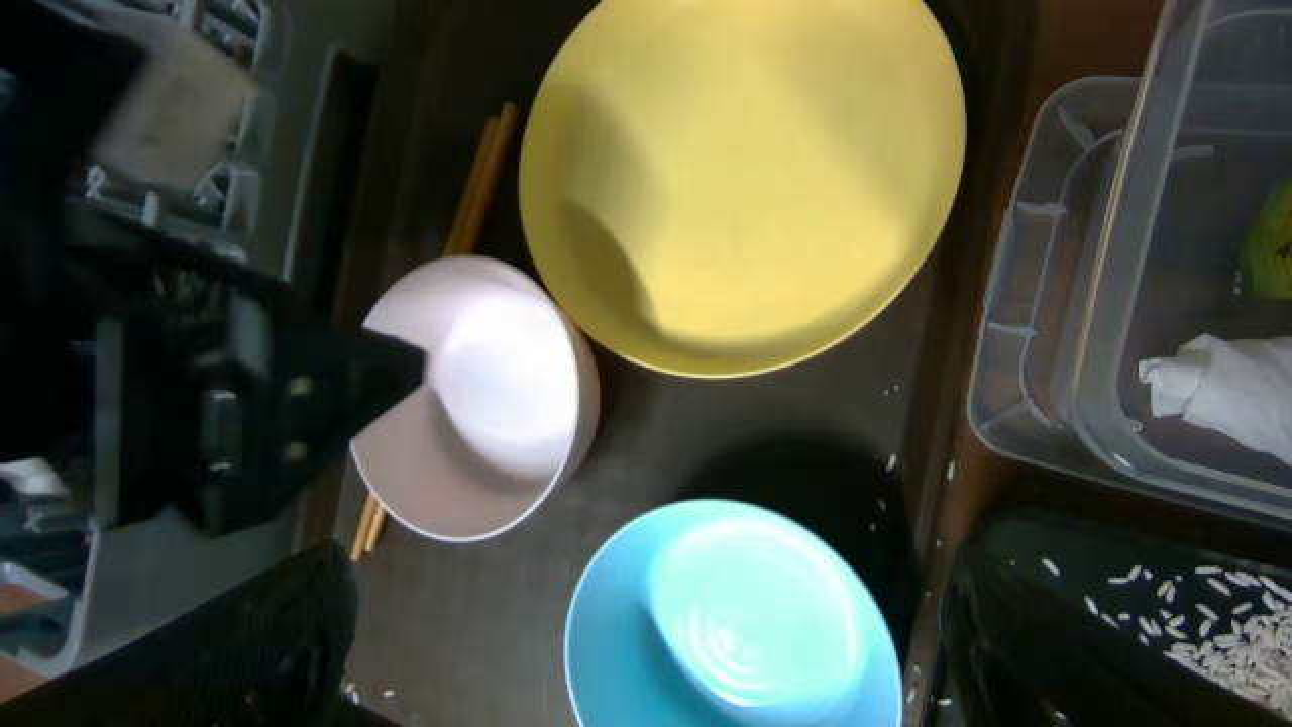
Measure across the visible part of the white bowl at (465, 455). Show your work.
True size ≈ 11.4 cm
Edge pixels: (373, 309), (552, 487)
Size in pixels = √((552 - 373)² + (487 - 309)²) = 252 px
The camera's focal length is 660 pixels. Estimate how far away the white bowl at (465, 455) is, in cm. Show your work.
Distance = focal length · true size / size in pixels = 660 · 11.4 / 252 = 29.9 cm
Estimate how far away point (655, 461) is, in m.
0.290
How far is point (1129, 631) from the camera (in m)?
0.222
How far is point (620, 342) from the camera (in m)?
0.283
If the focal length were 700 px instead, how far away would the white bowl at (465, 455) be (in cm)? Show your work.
Distance = focal length · true size / size in pixels = 700 · 11.4 / 252 = 31.7 cm
